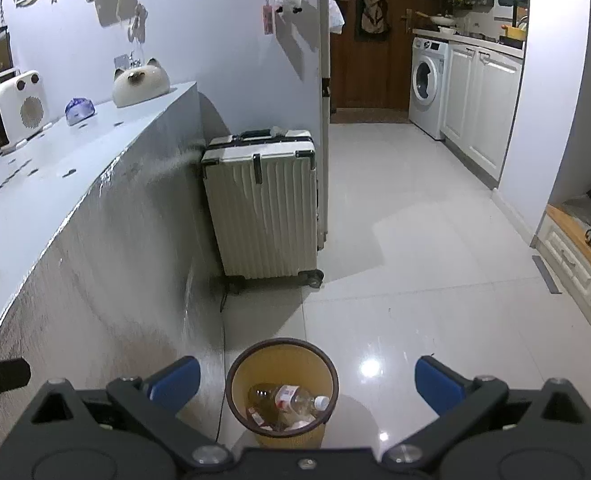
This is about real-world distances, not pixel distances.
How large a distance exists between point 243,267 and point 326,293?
0.32 m

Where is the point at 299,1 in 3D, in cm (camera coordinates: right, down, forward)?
(0.2, -71.9, 81.2)

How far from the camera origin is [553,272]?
1.22 m

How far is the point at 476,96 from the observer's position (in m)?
1.77

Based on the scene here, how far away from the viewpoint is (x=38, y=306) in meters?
0.26

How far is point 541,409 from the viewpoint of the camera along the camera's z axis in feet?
0.19

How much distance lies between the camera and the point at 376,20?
2.54 metres

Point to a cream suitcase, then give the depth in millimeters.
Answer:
(264, 207), 1046 millimeters

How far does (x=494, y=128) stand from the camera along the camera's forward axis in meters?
1.65

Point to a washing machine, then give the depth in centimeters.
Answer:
[426, 86], 241.8 centimeters

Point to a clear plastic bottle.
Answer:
[289, 400]

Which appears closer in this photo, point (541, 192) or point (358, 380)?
point (358, 380)

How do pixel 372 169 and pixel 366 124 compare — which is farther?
pixel 366 124

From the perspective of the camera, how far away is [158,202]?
25.00 inches

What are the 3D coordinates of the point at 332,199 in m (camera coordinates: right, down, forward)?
(0.199, -0.219, 1.782)

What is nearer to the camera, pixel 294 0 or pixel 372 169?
pixel 294 0

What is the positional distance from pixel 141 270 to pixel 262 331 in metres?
0.66

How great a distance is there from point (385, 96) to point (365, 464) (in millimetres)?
3402

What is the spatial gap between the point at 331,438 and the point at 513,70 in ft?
6.23

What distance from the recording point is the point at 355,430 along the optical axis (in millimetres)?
802
